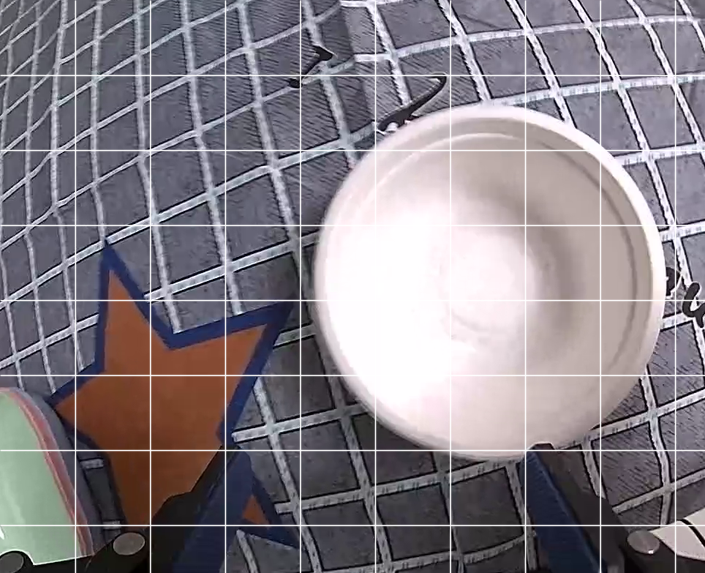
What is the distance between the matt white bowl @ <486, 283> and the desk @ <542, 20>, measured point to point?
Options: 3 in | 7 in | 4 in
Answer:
7 in
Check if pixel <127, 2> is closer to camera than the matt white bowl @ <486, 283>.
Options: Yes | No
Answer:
No
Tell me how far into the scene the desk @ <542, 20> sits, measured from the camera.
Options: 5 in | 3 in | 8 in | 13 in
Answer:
8 in
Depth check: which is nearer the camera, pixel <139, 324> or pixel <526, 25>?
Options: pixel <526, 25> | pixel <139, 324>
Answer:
pixel <526, 25>
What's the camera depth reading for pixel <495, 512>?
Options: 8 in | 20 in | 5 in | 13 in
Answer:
8 in
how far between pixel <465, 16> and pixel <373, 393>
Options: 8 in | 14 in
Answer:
8 in
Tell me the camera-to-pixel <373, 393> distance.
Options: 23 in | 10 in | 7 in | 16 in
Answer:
7 in
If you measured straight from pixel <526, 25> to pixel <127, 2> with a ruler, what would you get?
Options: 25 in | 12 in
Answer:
12 in
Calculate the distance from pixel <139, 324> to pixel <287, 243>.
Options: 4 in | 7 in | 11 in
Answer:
4 in
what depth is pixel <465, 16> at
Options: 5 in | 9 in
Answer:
9 in
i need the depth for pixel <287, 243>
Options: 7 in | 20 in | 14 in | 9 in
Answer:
9 in
